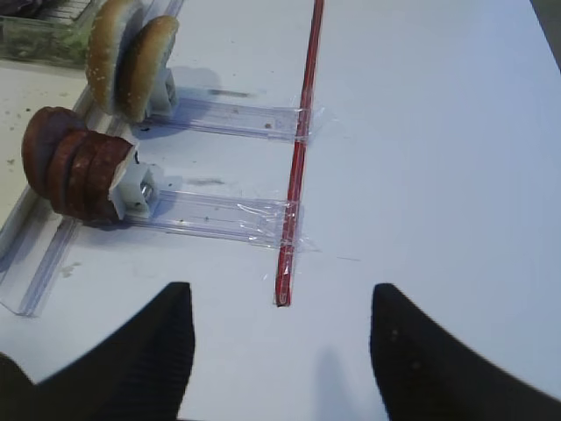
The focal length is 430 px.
Question: How far should the end effector advance along its axis to be level with the small white block at column 136, row 188 (m)?
Answer: About 0.181 m.

Question: Relative to the hand, does the small white block at column 136, row 188 fall on the left or right?
Answer: Left.

